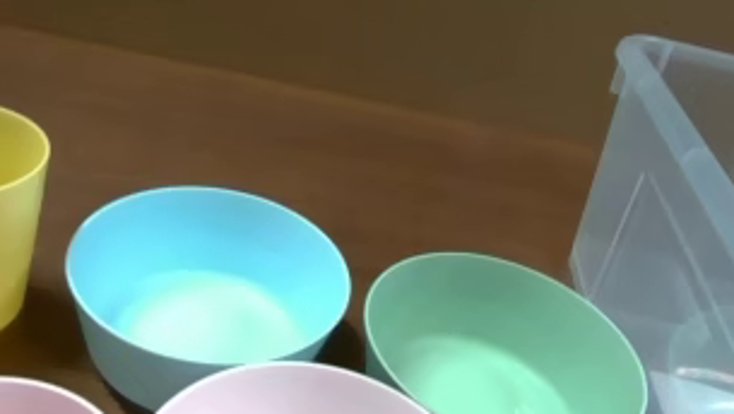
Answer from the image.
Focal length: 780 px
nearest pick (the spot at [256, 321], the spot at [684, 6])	The spot at [256, 321]
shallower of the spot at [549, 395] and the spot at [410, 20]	The spot at [549, 395]
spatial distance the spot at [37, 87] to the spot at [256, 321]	27.0 cm
